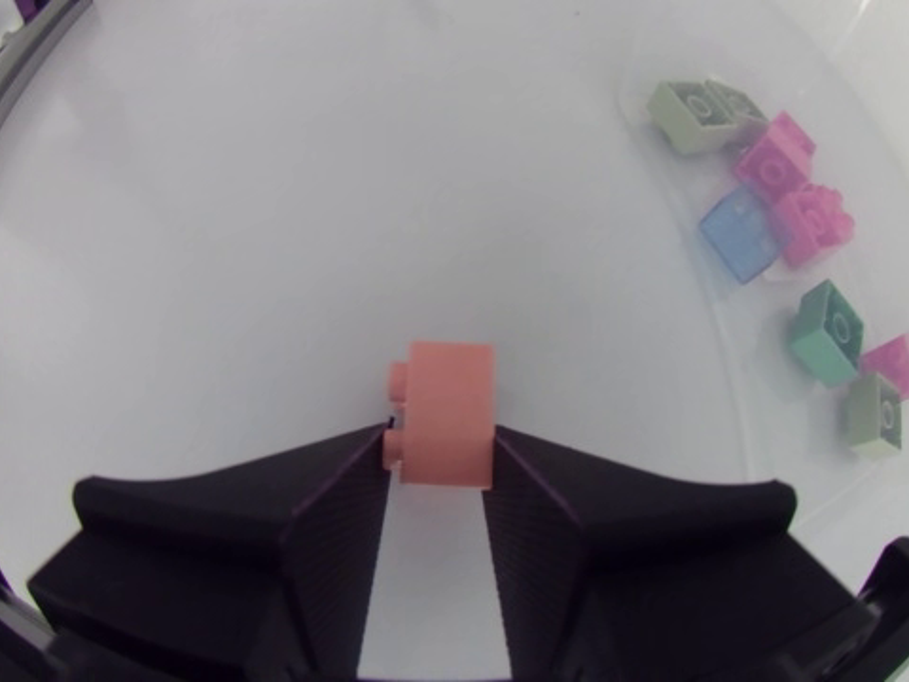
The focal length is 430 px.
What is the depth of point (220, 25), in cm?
18.6
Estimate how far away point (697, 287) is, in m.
0.14
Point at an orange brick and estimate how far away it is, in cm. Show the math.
Location: (447, 412)
Edges: (435, 486), (445, 341)
Span in the image = √((445 - 435)² + (486 - 341)²) = 145 px
Physical span ≈ 3.2 cm
Distance from the camera = focal length × physical span / span in the image = 430 × 3.2 / 145 = 9.5 cm
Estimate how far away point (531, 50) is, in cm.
19.1
